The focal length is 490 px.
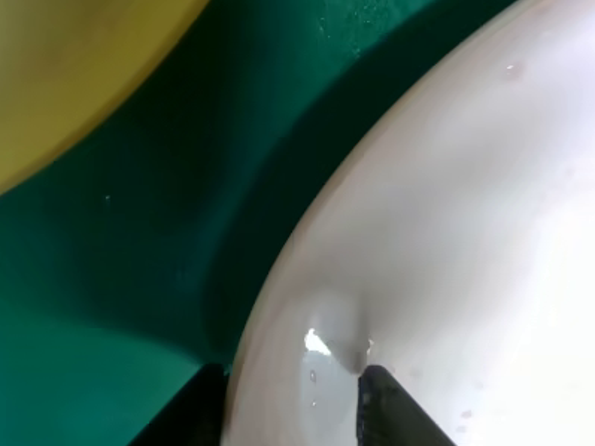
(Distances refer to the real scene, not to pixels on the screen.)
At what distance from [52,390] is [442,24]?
0.340 feet

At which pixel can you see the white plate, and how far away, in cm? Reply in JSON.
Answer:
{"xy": [561, 243], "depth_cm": 9.3}

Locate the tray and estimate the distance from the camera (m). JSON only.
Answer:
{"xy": [39, 319], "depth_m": 0.095}

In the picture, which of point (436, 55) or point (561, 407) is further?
point (561, 407)

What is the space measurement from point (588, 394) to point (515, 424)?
0.058 feet

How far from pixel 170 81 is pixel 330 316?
50 mm

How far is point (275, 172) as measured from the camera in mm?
88

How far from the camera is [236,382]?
8.6cm

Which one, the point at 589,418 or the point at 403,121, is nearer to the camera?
the point at 403,121

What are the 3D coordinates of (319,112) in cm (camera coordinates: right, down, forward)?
(0.4, -1.9, 8.5)

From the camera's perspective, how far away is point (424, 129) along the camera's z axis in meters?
0.081

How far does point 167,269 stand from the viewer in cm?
9.3

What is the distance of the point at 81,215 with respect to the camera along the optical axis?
88 mm

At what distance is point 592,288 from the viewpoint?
0.321ft

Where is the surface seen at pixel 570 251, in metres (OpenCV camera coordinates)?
(0.053, 0.005, 0.094)

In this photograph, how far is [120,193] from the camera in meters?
0.087

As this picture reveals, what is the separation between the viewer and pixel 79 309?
9.5 cm

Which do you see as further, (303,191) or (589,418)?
(589,418)
